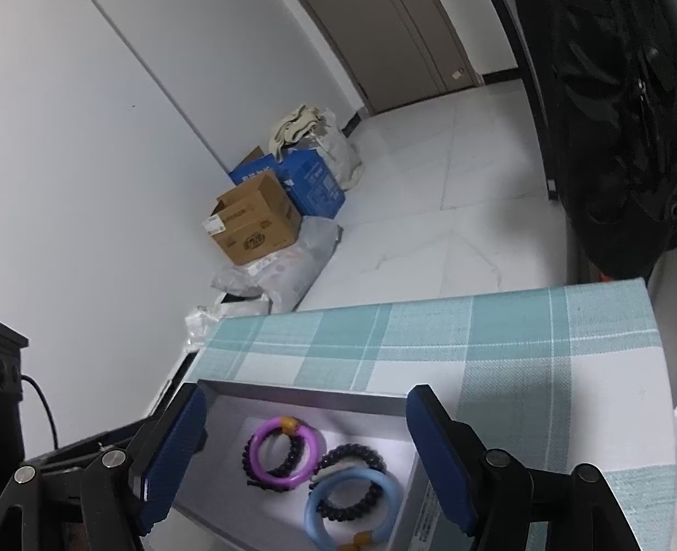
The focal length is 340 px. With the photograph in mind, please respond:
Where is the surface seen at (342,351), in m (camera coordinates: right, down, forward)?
(0.004, 0.063, 0.276)

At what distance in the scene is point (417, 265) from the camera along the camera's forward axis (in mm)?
959

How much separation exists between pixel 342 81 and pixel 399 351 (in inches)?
93.98

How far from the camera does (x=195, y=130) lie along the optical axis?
116.3 centimetres

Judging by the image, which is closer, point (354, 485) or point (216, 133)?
point (354, 485)

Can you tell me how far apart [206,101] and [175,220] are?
565 millimetres

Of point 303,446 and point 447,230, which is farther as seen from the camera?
point 447,230

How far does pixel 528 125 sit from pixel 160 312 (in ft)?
5.441

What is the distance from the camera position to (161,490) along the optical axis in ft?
0.202

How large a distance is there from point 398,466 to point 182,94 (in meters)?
1.413

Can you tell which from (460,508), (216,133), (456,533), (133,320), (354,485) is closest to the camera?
(460,508)

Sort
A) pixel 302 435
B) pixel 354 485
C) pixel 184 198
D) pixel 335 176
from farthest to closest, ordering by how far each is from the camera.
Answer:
pixel 335 176
pixel 184 198
pixel 302 435
pixel 354 485

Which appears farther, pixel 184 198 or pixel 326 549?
pixel 184 198

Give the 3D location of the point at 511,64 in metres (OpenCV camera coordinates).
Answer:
(1.135, -1.357, 1.658)

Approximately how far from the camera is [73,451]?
13.8 cm

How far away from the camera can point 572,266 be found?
673mm

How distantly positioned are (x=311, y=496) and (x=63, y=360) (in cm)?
92.9

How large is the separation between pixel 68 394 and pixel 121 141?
32.43 inches

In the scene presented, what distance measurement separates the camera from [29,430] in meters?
0.572

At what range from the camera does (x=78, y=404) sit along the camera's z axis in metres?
0.718

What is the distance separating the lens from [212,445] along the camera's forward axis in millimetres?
230

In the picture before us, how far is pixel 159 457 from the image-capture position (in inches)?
2.60

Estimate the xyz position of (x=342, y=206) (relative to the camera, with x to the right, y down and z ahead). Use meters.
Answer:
(0.021, -0.298, 1.444)
